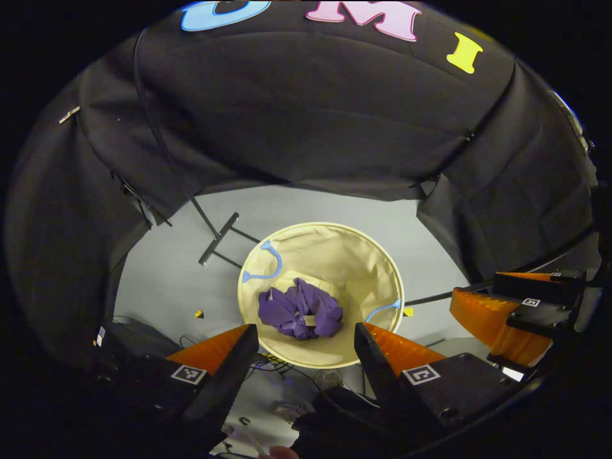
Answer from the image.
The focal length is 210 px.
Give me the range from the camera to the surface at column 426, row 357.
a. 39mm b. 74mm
b. 74mm
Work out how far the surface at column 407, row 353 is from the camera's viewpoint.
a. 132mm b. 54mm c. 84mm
c. 84mm
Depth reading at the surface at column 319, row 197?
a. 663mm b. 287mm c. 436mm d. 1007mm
d. 1007mm
